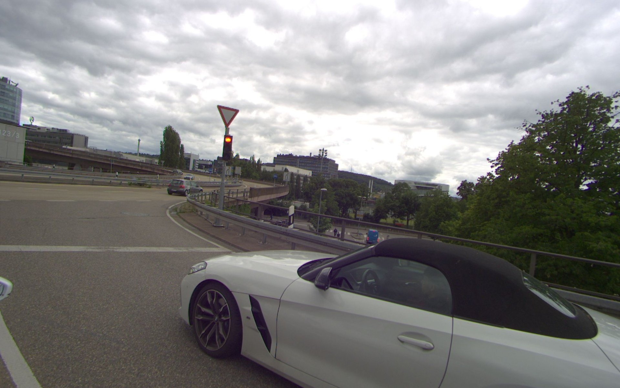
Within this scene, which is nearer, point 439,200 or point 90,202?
point 90,202

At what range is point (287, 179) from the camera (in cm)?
6058

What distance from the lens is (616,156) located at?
13.3 metres

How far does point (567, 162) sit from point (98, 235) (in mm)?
18132

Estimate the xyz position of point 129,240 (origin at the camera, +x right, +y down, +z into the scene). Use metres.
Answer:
(-4.46, 0.88, 7.83)

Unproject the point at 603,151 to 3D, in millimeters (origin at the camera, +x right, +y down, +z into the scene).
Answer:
(14000, -2367, 15296)

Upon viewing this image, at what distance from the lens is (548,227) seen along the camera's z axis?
45.9ft

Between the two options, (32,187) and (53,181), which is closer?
(32,187)

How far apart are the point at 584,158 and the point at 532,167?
2972 millimetres

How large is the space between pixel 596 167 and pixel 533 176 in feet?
8.83

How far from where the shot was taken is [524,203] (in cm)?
1444

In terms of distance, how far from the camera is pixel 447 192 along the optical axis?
173 ft

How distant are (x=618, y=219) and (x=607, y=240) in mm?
1622

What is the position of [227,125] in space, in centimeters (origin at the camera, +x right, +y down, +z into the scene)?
(-314, -275, 1189)

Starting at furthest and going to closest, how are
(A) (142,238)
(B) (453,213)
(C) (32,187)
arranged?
(B) (453,213), (C) (32,187), (A) (142,238)

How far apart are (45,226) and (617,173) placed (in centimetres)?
1951

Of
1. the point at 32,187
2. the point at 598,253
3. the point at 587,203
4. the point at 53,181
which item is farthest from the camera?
the point at 53,181

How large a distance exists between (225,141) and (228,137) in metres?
0.16

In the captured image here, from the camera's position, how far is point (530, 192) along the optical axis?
50.7 feet

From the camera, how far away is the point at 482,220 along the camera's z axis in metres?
24.6

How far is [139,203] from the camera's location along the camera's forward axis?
18535mm

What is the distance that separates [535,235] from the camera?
13479mm

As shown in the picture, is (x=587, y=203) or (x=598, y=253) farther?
(x=587, y=203)
